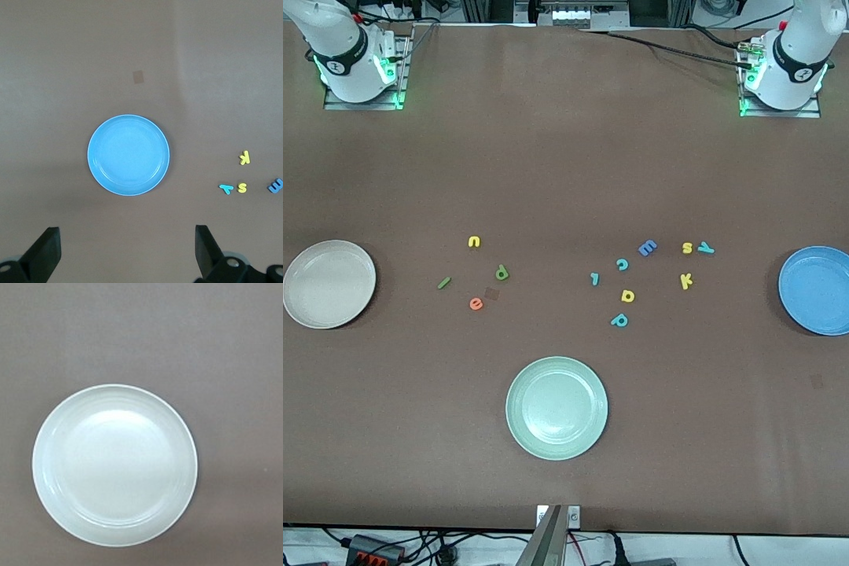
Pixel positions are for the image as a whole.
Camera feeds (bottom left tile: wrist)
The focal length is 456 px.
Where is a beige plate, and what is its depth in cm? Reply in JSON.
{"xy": [115, 465], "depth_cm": 56.7}
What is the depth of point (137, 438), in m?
0.56
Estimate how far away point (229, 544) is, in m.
0.59
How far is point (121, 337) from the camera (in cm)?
55.0
